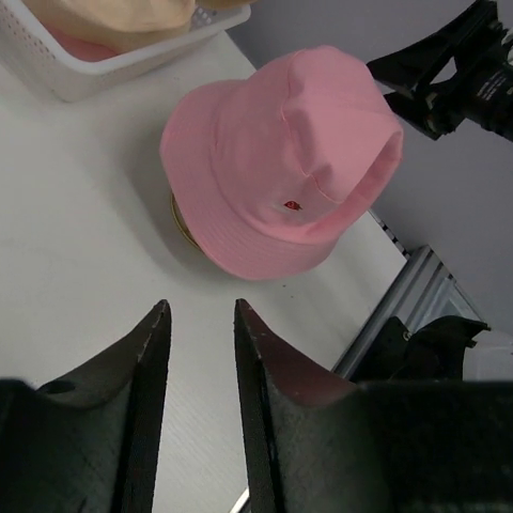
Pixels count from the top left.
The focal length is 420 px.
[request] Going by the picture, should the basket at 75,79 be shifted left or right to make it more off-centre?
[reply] left
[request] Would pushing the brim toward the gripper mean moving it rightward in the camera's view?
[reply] no
